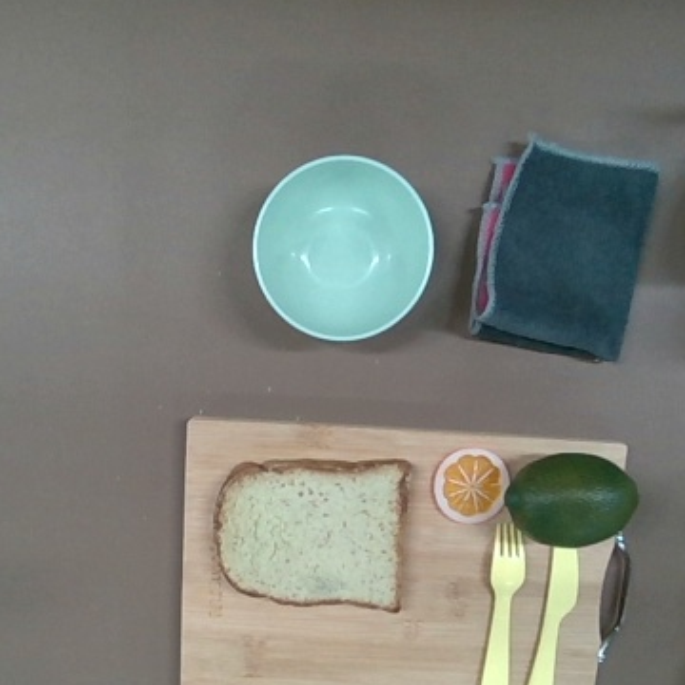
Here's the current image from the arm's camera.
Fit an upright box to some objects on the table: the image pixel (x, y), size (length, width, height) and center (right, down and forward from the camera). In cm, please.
- dark blue cloth: [560, 271]; [14.1, 11.2, 4.3]; [15.6, -6.3, 54.4] cm
- mint green bowl: [343, 248]; [11.9, 11.8, 4.7]; [-0.2, -6.2, 53.5] cm

